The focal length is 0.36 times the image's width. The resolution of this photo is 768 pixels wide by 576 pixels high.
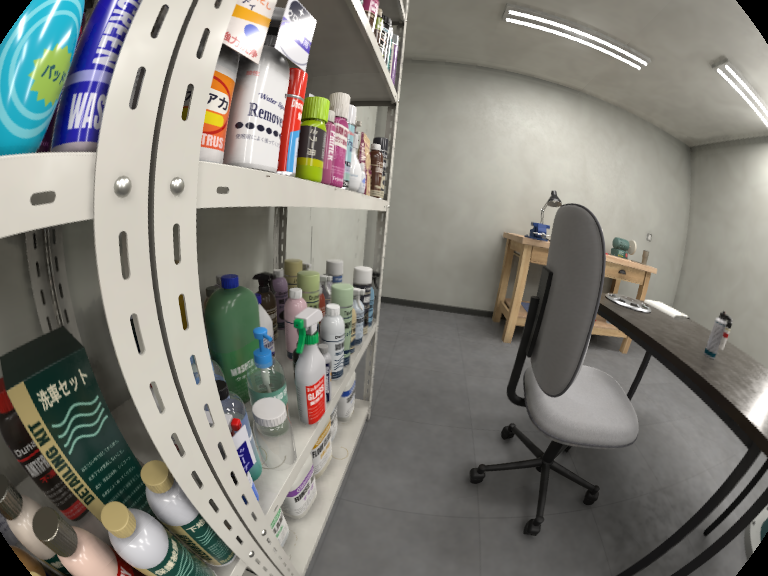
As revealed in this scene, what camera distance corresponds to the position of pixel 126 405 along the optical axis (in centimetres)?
38.5

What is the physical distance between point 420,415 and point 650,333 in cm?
108.0

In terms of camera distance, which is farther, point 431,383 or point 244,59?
point 431,383

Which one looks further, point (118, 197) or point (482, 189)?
point (482, 189)

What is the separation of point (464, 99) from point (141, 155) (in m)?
2.847

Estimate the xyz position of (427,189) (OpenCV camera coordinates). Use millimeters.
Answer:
(412, -933, 2462)

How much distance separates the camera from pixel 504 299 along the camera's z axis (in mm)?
2483

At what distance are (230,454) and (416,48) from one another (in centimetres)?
297.8

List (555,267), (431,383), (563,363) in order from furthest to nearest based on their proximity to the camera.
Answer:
(431,383), (555,267), (563,363)

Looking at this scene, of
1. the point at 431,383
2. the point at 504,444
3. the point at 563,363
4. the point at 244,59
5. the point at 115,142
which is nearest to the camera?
the point at 115,142

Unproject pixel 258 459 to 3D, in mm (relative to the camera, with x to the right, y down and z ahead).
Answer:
(-201, 275, 348)

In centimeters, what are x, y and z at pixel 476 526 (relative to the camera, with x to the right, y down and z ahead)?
(31.8, 81.9, 65.1)

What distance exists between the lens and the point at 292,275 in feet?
3.005

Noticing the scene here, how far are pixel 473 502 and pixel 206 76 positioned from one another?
1.222 m

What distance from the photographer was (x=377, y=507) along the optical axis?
738 millimetres

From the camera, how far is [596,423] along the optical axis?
0.536 m

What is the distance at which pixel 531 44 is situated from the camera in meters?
1.398

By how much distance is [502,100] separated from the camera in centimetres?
207.2

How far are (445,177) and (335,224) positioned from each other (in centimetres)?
124.2

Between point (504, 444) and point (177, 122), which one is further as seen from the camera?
point (504, 444)

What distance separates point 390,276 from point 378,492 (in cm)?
212.9

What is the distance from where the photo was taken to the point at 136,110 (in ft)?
0.283

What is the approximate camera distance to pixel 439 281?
2672 mm
